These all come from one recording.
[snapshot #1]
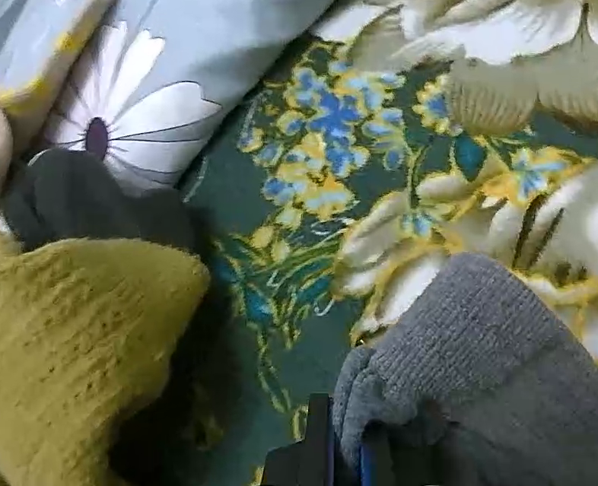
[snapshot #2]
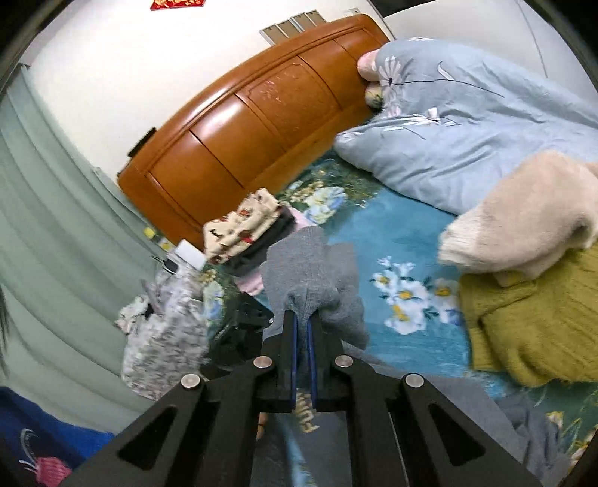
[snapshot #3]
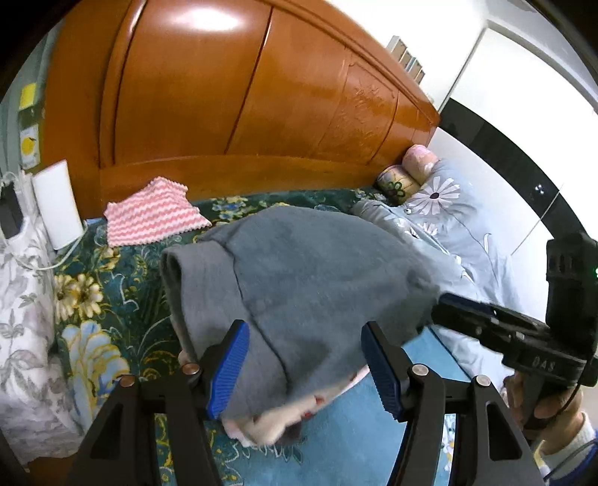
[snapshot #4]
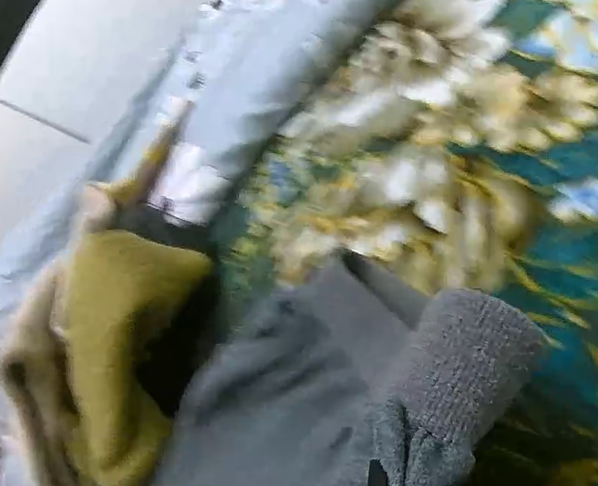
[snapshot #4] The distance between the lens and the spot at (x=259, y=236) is 46.2 centimetres.
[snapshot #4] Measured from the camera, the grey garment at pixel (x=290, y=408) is 26.2 centimetres away.
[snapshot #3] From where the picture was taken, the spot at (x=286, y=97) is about 44.0 centimetres away.
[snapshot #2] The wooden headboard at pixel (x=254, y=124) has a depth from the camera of 89.0 centimetres.
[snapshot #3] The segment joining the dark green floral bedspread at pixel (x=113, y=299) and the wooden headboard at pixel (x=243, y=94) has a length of 46.6 centimetres.
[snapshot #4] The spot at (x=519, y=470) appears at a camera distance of 18.2 centimetres.
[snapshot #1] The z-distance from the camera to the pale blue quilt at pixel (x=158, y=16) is 31.4 centimetres.
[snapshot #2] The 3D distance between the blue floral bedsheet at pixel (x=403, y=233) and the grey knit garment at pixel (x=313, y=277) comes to 41.1 centimetres.
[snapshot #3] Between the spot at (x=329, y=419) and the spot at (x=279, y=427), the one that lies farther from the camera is the spot at (x=329, y=419).
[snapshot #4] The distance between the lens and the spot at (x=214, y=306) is 47.6 centimetres.
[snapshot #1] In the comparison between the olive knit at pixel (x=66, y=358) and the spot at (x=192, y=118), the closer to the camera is the olive knit at pixel (x=66, y=358).
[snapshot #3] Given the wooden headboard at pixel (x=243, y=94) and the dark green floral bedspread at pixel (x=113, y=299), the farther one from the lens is the wooden headboard.
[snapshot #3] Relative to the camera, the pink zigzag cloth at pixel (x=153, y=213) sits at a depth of 38.8 centimetres.
